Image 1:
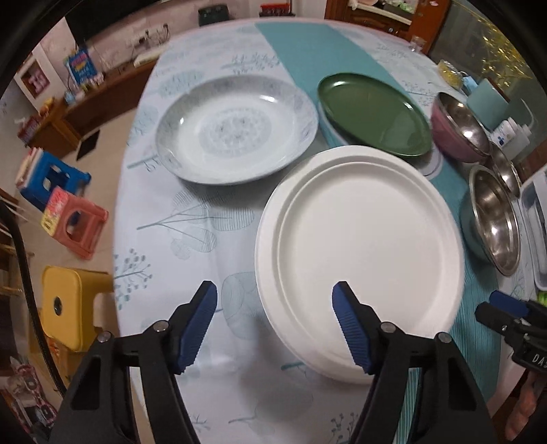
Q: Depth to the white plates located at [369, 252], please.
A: 6.4 inches.
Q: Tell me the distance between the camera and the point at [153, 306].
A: 5.7 inches.
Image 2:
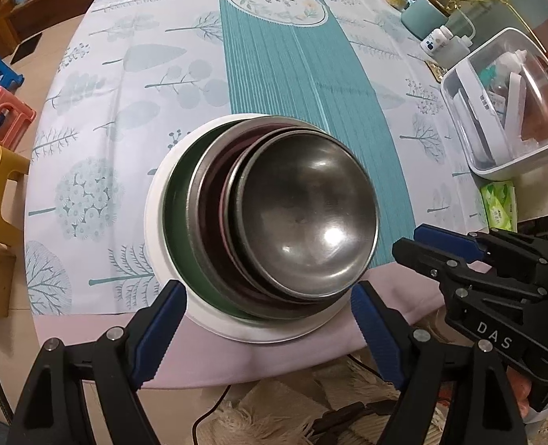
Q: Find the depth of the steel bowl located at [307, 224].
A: 6.5 inches.
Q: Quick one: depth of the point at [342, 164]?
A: 6.8 inches.
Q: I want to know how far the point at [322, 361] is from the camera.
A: 9.3 inches.
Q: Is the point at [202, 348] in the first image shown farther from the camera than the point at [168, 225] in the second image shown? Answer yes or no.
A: No.
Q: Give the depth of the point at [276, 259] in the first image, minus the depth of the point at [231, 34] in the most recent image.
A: -4.8 inches.
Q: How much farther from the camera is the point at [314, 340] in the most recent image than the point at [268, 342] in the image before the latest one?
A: 3.8 inches.
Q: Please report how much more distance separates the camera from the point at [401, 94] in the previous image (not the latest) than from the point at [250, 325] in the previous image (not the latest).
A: 2.8 inches.
